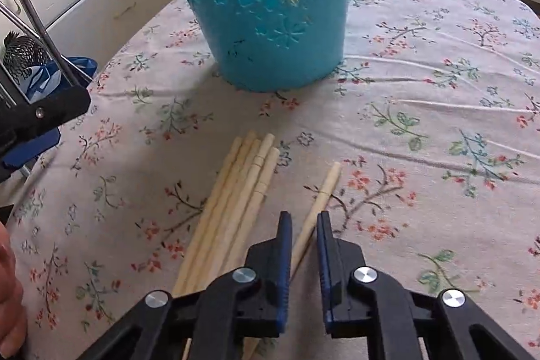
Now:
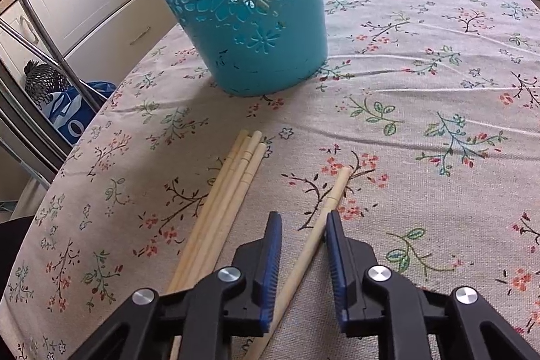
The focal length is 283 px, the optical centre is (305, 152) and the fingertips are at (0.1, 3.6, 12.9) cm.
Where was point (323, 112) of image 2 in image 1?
[345, 119]
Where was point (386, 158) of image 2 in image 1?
[414, 175]
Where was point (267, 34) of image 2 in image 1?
[293, 28]
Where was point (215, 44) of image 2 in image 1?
[232, 32]
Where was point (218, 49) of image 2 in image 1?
[234, 38]
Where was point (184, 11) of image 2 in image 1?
out of view
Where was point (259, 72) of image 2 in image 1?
[276, 68]
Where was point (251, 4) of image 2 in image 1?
out of view
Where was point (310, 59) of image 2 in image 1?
[329, 58]
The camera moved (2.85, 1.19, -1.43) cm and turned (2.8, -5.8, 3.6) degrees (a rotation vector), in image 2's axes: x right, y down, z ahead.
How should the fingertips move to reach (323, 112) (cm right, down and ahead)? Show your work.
In image 1: (345, 119)
Lens distortion: small
Corrected for the turn = (345, 119) rotated by (-2.8, 5.8, -3.6) degrees = (373, 129)
Parallax in x = 373 - 323 = 50 px
Pixels from centre = 373 - 305 = 68 px
Depth = (focal length · move right - pixels from centre · move ahead) / parallax = (283 · 2.85 - 68 · (-1.43)) / 50 = (806.55 - (-97.24)) / 50 = 903.79 / 50 = 18.1 cm
Right of the camera = (x - centre x) · depth / focal length = (323 - 305) · 18.1 / 283 = 1.2 cm
Down from the camera = (y - centre y) · depth / focal length = (112 - 152) · 18.1 / 283 = -2.6 cm
From the fingertips = (right, down, depth) - fingertips = (1.2, -2.6, 18.1) - (0.1, 3.6, 12.9) = (1.1, -6.2, 5.2) cm
Is that point where the fingertips would close? no
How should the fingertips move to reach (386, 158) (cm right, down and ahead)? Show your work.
In image 1: (414, 175)
Lens distortion: small
Corrected for the turn = (414, 175) rotated by (-2.8, 5.8, -3.6) degrees = (451, 182)
Parallax in x = 451 - 386 = 65 px
Pixels from centre = 451 - 305 = 146 px
Depth = (focal length · move right - pixels from centre · move ahead) / parallax = (283 · 2.85 - 146 · (-1.43)) / 65 = (806.55 - (-208.78)) / 65 = 1015.33 / 65 = 15.6 cm
Right of the camera = (x - centre x) · depth / focal length = (386 - 305) · 15.6 / 283 = 4.5 cm
Down from the camera = (y - centre y) · depth / focal length = (158 - 152) · 15.6 / 283 = 0.3 cm
From the fingertips = (right, down, depth) - fingertips = (4.5, 0.3, 15.6) - (0.1, 3.6, 12.9) = (4.4, -3.3, 2.7) cm
Is that point where the fingertips would close? no
